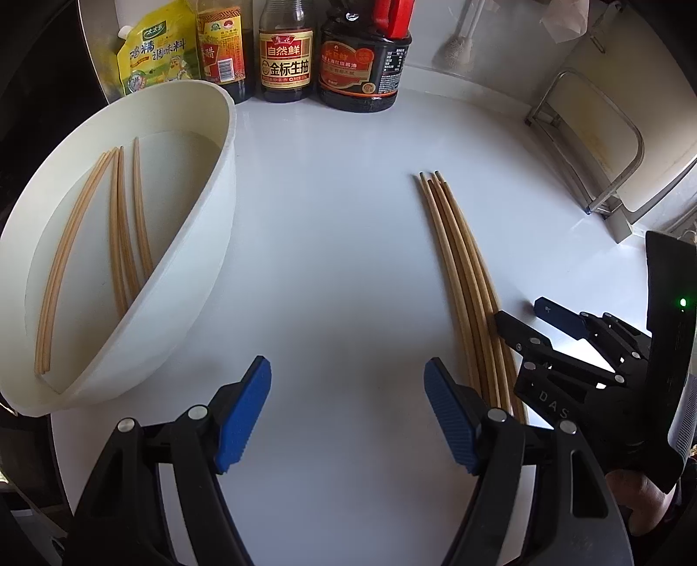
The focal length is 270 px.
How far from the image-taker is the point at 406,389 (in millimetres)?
157

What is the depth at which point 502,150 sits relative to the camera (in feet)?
0.907

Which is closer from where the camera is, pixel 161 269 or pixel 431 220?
pixel 161 269

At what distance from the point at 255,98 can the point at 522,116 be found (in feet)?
1.481

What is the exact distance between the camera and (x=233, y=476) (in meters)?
0.123

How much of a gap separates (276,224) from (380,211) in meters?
0.082

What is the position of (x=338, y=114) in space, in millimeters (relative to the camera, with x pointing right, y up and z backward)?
(-11, 202, -255)

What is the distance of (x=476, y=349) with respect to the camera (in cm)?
17.0

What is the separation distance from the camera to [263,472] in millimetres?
127

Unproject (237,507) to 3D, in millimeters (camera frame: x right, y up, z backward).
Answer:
(-69, -134, -114)

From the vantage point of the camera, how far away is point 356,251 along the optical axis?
189 millimetres

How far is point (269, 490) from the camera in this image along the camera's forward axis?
0.123 metres

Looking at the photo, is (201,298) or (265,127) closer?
(201,298)

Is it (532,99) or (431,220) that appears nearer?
(431,220)

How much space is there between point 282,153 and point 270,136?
3.5 centimetres

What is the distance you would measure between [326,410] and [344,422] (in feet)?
0.041

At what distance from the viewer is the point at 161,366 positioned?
141mm
